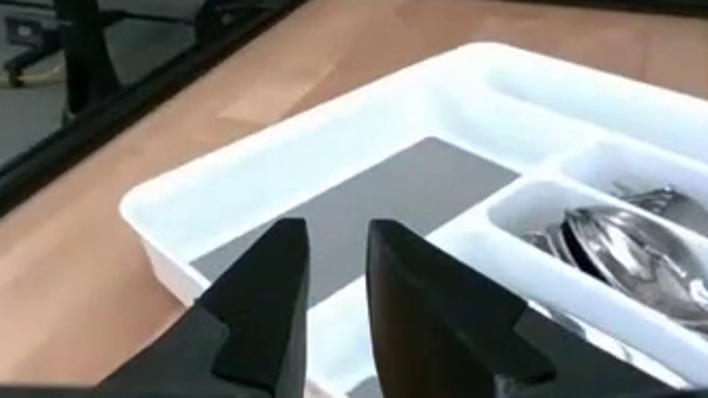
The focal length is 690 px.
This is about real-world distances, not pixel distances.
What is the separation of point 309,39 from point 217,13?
0.102 m

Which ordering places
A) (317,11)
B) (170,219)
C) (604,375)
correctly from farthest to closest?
(317,11) > (170,219) > (604,375)

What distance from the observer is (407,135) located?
0.485 meters

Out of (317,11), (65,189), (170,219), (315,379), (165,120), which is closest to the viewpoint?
(315,379)

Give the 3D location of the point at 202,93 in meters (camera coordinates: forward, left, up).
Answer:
(0.561, 0.127, 0.088)

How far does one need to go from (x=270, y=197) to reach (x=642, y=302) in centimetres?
20.6

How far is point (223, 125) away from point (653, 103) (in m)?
0.287

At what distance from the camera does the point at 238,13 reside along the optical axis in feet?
2.226

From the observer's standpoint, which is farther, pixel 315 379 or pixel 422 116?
pixel 422 116

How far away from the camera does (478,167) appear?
17.96 inches

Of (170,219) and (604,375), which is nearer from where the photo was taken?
(604,375)

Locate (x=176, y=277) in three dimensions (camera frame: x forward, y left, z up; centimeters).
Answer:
(31.9, 8.3, -3.6)

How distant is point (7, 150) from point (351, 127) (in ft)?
7.116

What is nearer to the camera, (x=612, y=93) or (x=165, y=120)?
(x=612, y=93)

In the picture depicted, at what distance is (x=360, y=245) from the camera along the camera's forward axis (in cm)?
39.2

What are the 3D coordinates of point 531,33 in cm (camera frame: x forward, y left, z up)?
(65.8, -16.2, 15.5)

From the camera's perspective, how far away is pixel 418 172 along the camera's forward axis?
45.2cm

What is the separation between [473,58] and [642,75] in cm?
15.6

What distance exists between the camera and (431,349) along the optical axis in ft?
0.258

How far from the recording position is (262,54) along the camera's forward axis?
2.073 ft

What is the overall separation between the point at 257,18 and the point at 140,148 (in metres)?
0.239

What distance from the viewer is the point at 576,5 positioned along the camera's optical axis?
73.3 cm

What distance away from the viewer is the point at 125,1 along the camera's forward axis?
3.490 m
